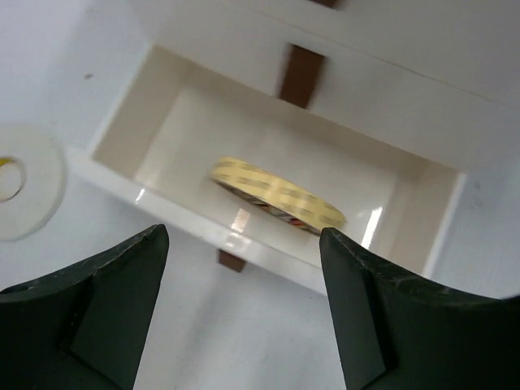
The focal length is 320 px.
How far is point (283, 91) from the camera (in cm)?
17.8
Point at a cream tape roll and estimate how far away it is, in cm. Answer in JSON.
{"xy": [33, 170], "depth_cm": 29.3}
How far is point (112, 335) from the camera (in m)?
0.095
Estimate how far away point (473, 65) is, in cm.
12.6
